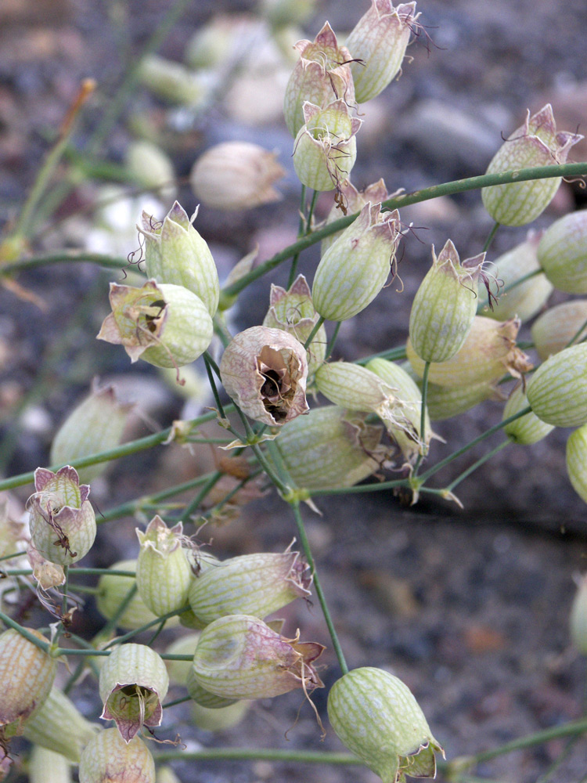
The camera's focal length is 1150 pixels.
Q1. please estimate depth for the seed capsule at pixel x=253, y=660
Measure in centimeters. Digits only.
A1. 14.2

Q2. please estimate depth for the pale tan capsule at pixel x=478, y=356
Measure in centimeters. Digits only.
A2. 16.0

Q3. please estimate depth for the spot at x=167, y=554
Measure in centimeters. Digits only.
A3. 14.6

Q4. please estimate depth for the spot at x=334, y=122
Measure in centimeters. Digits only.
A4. 15.1

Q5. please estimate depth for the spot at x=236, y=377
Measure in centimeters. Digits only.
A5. 13.9

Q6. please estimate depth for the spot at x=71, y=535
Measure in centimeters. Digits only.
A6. 14.4

